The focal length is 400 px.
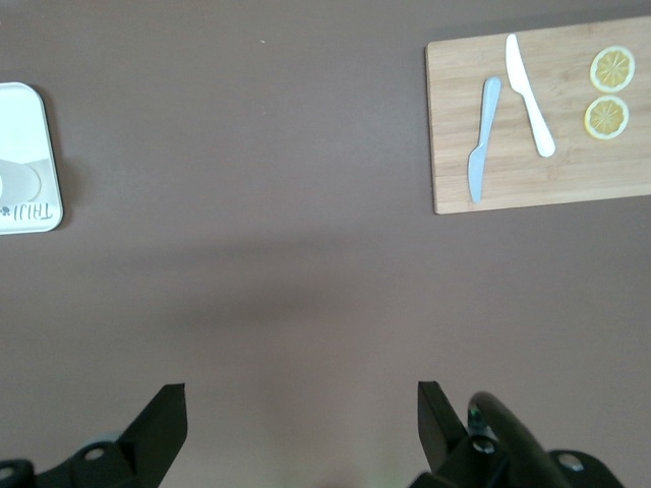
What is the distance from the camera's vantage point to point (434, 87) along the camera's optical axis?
549 mm

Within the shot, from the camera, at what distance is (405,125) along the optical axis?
1.864 ft

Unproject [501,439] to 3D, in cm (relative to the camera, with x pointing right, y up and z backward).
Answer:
(4.5, -5.0, -10.1)

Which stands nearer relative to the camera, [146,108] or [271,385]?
[146,108]

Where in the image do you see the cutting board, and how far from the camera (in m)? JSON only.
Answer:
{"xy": [539, 172], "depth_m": 0.560}

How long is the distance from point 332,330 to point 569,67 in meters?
0.508

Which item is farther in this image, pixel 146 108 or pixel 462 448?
pixel 146 108

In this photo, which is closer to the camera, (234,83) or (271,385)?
(234,83)

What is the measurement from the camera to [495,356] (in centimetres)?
62.0

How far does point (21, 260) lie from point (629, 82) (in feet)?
3.095

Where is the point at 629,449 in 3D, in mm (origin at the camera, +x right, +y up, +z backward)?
(491, -333, -637)

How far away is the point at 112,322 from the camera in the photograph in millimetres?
636

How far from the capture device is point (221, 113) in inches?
22.65

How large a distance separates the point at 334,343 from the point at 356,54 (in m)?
0.434

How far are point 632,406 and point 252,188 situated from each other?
69.2 cm

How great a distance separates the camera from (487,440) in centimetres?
10.2

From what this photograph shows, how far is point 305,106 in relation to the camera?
0.569 m

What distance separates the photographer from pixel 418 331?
0.619 meters
